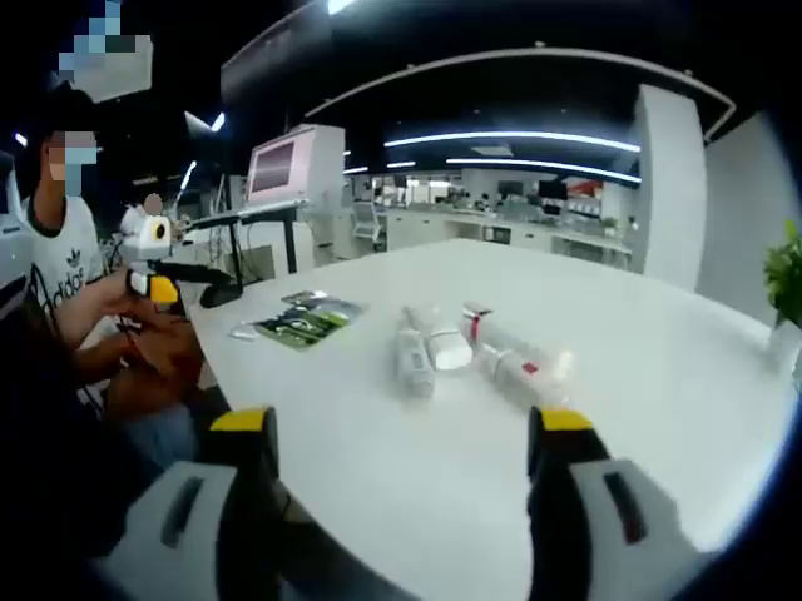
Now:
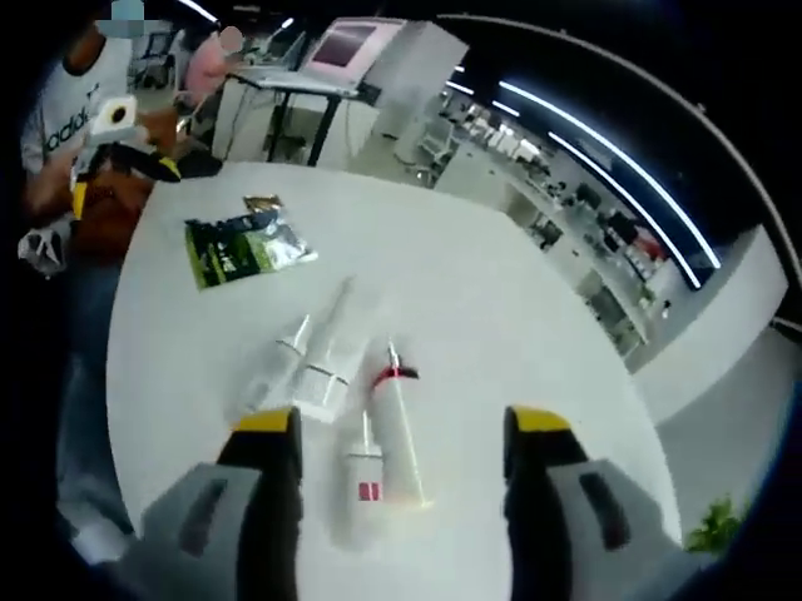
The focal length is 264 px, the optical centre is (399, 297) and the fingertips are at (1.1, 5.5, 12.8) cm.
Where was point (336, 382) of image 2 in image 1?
[455, 334]
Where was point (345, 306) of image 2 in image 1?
[417, 315]
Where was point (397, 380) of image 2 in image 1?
[484, 317]
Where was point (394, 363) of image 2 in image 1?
[475, 313]
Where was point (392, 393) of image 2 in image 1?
[489, 323]
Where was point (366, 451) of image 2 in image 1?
[505, 353]
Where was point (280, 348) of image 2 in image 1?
[404, 336]
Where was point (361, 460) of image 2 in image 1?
[507, 358]
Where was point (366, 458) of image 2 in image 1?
[509, 356]
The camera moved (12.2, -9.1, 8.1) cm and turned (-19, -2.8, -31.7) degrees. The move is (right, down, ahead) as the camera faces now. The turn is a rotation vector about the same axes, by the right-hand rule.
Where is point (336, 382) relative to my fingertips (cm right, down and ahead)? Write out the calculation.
Same point in image 1: (455, 334)
Lens distortion: small
Without the rotation = (455, 334) rotated by (19, 2.8, 31.7) degrees = (463, 278)
Shift in x = 463 - 336 = 127 px
Pixels from centre = 463 - 399 = 64 px
Depth = (focal length * move right - pixels from centre * move ahead) / shift = (264 * 12.2 - 64 * 8.1) / 127 = (3220.8 - 518.4) / 127 = 2702.4 / 127 = 21.3 cm
Right of the camera ≈ -5.4 cm
Down from the camera ≈ 7.3 cm
Offset = (right, down, depth) - fingertips = (-5.4, 7.3, 21.3) - (1.1, 5.5, 12.8) = (-6.5, 1.8, 8.5) cm
Between the fingers? no
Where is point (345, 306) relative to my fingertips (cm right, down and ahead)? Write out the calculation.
Same point in image 1: (417, 315)
Lens distortion: small
Without the rotation = (417, 315) rotated by (19, 2.8, 31.7) degrees = (442, 241)
Shift in x = 442 - 345 = 97 px
Pixels from centre = 442 - 399 = 43 px
Depth = (focal length * move right - pixels from centre * move ahead) / shift = (264 * 12.2 - 43 * 8.1) / 97 = (3220.8 - 348.3) / 97 = 2872.5 / 97 = 29.6 cm
Right of the camera = (x - centre x) * depth / focal length = (345 - 399) * 29.6 / 264 = -6.1 cm
Down from the camera = (y - centre y) * depth / focal length = (306 - 297) * 29.6 / 264 = 1.0 cm
Offset = (right, down, depth) - fingertips = (-6.1, 1.0, 29.6) - (1.1, 5.5, 12.8) = (-7.2, -4.5, 16.8) cm
Between the fingers? no
